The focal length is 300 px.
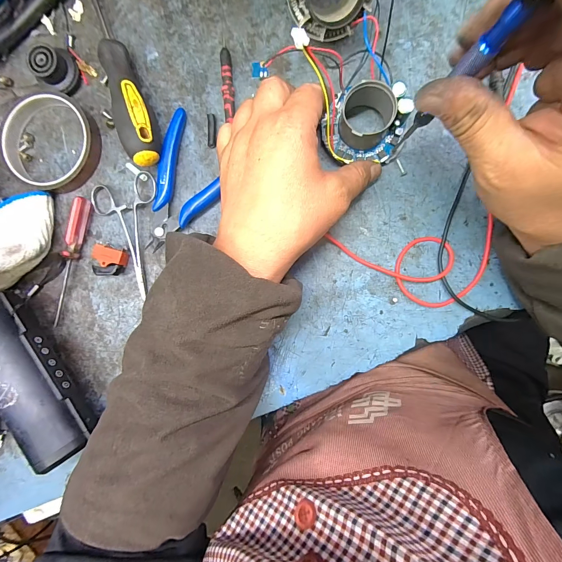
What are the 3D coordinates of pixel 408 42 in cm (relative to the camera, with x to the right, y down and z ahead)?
(10.8, -20.2, 25.8)

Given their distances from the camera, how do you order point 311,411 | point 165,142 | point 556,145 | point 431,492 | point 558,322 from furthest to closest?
point 311,411 → point 165,142 → point 558,322 → point 431,492 → point 556,145

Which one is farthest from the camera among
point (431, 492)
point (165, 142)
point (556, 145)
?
point (165, 142)

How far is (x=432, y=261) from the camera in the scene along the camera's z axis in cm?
25.8

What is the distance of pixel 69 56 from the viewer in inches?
10.90

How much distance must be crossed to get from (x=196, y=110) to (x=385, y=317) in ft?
0.822

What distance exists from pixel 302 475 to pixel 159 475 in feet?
0.339

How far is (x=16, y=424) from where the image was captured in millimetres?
239

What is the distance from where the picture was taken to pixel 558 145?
0.143 metres

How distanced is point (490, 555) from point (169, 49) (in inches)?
16.71

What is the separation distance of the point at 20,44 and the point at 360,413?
1.534 feet

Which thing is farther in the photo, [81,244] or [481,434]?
[81,244]

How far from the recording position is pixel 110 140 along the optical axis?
284 mm

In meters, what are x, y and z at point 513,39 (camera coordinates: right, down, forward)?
(0.127, -0.132, 0.166)

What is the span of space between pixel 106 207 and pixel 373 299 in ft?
0.848

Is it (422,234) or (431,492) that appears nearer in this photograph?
(431,492)

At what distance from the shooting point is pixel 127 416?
0.662 ft

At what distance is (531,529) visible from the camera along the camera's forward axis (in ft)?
0.510

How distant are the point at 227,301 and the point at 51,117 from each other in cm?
27.6

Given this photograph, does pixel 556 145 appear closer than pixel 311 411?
Yes

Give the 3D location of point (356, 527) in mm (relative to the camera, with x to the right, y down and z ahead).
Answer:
(43, 141, 174)

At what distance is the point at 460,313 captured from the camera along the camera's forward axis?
25.6 cm

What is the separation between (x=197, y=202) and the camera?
0.872 ft
